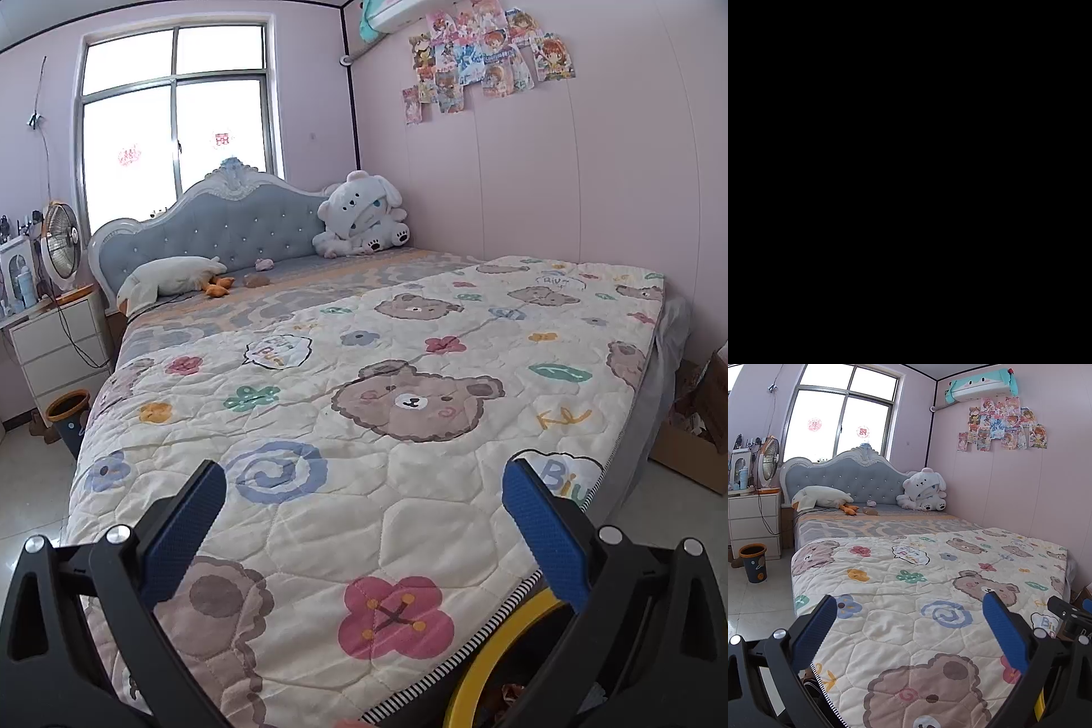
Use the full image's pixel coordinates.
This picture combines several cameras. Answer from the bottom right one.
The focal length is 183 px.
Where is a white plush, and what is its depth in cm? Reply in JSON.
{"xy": [924, 491], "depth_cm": 232.0}
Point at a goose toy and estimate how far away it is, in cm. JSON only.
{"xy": [822, 497], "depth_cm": 161.9}
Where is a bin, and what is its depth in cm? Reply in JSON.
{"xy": [753, 562], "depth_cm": 105.1}
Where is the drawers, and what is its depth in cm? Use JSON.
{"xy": [754, 523], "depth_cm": 127.2}
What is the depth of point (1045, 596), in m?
0.51
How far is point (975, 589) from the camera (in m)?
0.53
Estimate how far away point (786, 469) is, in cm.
154.0
